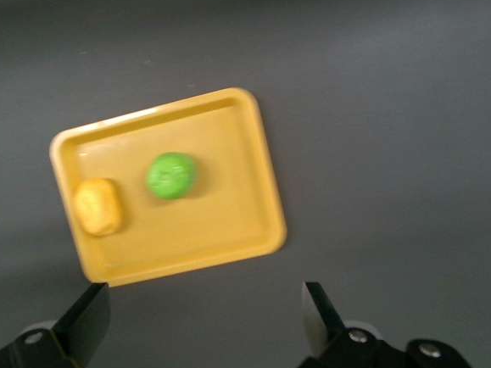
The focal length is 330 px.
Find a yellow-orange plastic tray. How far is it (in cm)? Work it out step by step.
Location: (228, 220)
Endpoints: (67, 214), (271, 165)
Span in the image = sqrt((271 - 67)**2 + (214 - 165)**2) = 210 px
Physical span ~ 33.0 cm
Distance = focal length * physical span / span in the image = 330 * 33.0 / 210 = 51.9 cm
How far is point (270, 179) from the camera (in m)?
0.505
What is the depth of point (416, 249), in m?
0.533
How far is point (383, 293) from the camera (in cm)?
54.3
